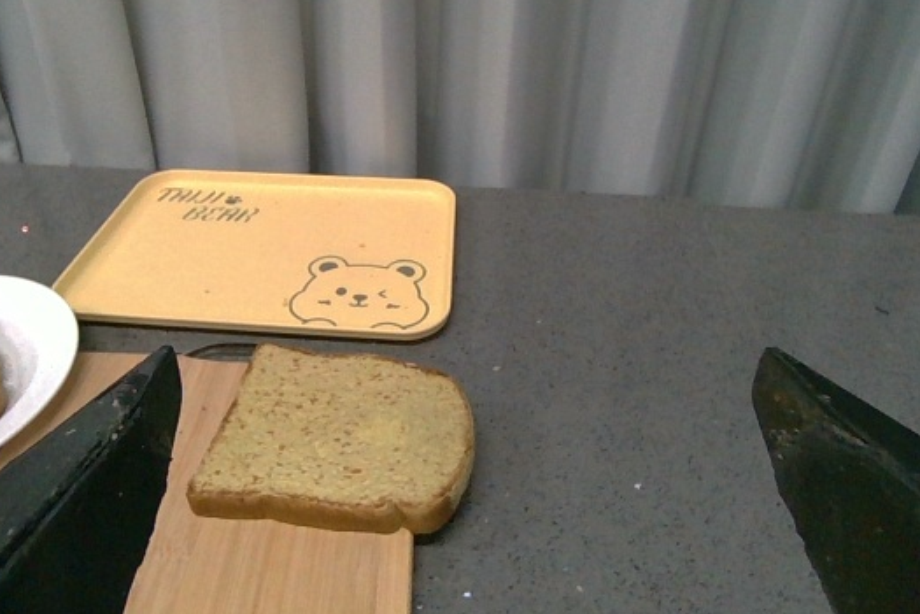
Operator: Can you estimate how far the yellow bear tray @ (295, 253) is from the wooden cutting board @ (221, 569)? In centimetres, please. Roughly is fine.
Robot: About 30cm
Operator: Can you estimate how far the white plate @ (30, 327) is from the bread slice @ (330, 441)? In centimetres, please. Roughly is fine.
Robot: About 24cm
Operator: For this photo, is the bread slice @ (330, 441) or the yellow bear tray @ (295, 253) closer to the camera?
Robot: The bread slice
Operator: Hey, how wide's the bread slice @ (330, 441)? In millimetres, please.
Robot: About 141mm
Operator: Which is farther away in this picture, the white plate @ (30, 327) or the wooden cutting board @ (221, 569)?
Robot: The white plate
